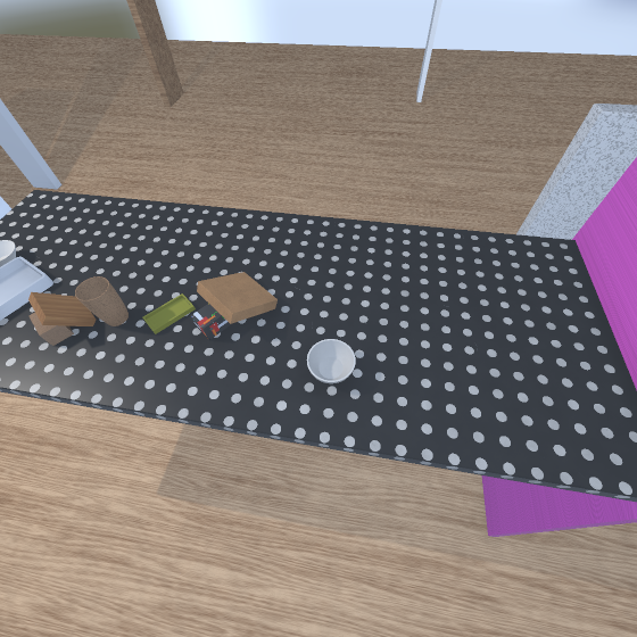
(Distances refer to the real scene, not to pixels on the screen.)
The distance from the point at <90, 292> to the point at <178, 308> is 16.7 cm.
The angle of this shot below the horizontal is 54°.
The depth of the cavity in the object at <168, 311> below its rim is 0.8 cm.
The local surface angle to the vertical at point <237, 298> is 64°.
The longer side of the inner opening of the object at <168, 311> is 8.9 cm.
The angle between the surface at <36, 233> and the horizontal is 0°.
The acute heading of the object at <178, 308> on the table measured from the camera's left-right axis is 43°.
